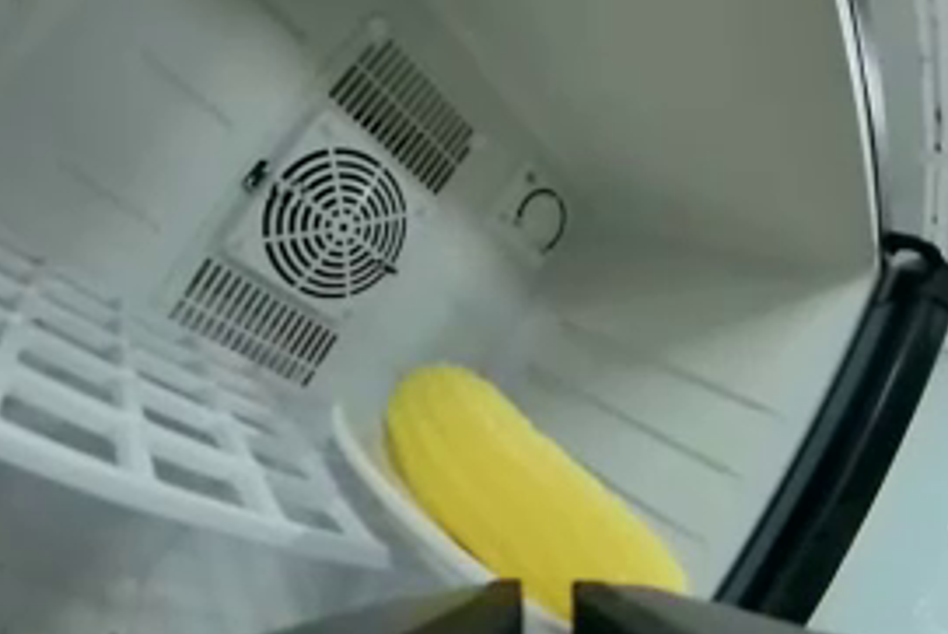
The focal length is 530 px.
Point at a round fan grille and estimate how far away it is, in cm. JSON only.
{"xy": [334, 215], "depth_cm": 25.8}
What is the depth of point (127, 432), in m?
0.104
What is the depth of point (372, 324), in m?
0.306
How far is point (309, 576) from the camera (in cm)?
32.5
